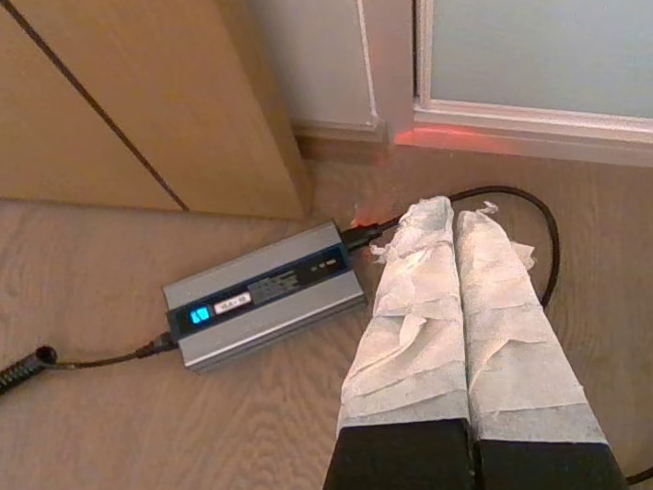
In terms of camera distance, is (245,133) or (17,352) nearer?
(245,133)

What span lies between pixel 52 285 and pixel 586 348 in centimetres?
68.2

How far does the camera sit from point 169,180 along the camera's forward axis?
2.364 feet

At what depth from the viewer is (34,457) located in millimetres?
744

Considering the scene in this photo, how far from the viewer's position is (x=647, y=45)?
0.592m

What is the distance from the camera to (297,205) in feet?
2.459

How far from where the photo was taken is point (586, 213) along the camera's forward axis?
2.475 feet

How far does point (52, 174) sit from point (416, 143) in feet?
1.490

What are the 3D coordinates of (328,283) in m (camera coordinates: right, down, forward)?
(0.003, 0.045, 0.712)

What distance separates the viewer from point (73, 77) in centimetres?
54.4

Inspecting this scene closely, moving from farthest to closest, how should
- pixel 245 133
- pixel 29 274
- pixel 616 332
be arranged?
1. pixel 29 274
2. pixel 616 332
3. pixel 245 133

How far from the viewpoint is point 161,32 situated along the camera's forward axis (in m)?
0.465

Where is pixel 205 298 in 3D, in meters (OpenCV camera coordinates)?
(-0.140, 0.063, 0.722)

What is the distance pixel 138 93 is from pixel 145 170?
16.2 cm

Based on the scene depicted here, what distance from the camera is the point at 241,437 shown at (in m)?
0.715

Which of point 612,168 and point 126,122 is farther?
point 612,168

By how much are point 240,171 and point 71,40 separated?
0.226 m

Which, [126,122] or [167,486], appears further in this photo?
[167,486]

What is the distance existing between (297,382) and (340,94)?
1.146 feet

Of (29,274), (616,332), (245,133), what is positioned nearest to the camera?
(245,133)

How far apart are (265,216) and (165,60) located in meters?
0.322

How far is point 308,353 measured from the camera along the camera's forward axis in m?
0.739

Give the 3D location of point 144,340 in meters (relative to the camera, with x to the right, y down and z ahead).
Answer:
(-0.226, 0.119, 0.774)
